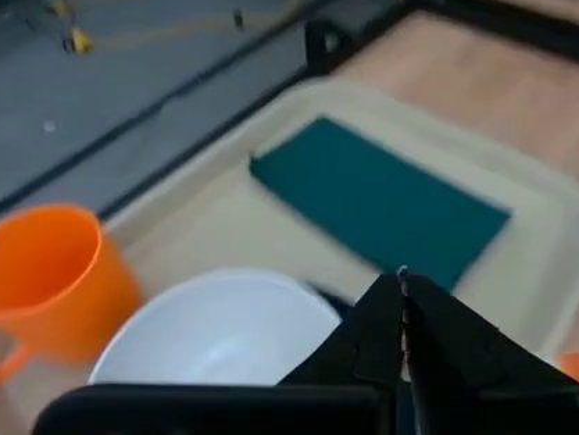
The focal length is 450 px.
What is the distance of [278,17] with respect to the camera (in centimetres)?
255.2

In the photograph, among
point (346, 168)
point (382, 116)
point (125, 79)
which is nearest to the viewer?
point (346, 168)

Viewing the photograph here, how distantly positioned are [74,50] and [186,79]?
2.394 ft

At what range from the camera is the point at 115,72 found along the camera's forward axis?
2310 millimetres

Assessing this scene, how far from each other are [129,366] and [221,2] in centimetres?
283.3

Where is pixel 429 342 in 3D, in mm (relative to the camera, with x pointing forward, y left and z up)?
(73, -24, -21)

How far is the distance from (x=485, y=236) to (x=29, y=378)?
1.237 ft

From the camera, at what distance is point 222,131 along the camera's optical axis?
1.633 ft

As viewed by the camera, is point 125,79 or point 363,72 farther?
point 125,79

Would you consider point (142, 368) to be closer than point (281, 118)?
Yes

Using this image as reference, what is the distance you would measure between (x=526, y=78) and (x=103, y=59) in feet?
7.676

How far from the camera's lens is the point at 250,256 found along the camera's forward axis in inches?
15.89

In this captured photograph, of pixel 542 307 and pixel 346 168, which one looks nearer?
pixel 542 307

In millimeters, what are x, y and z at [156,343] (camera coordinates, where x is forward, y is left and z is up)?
(286, 80, -77)

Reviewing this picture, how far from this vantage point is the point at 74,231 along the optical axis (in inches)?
13.57

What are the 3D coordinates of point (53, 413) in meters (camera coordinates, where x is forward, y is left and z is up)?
(0.039, 0.019, -0.016)

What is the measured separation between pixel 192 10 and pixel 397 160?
2.605 metres

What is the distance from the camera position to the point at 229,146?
1.552 feet

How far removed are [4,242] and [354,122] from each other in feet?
1.129

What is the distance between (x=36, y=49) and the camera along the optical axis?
253.4 centimetres

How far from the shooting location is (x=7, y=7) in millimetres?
2910

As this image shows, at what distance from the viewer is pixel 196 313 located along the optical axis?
300mm

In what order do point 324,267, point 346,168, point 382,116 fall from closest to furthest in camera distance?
point 324,267
point 346,168
point 382,116
